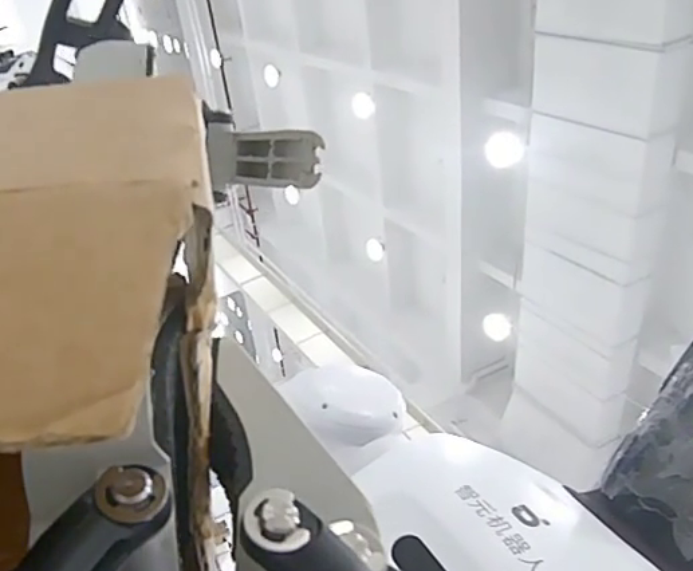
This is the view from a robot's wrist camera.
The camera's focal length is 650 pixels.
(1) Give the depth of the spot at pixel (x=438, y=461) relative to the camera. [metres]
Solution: 0.496 metres.
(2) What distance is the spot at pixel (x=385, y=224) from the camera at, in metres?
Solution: 6.530 metres.
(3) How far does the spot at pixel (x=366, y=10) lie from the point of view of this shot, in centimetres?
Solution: 582.3 centimetres.
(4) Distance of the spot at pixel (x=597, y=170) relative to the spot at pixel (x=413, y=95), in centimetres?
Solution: 164.2 centimetres.
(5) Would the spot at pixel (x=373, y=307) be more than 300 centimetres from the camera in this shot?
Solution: Yes.
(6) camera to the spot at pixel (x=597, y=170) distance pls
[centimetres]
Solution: 487.2 centimetres.
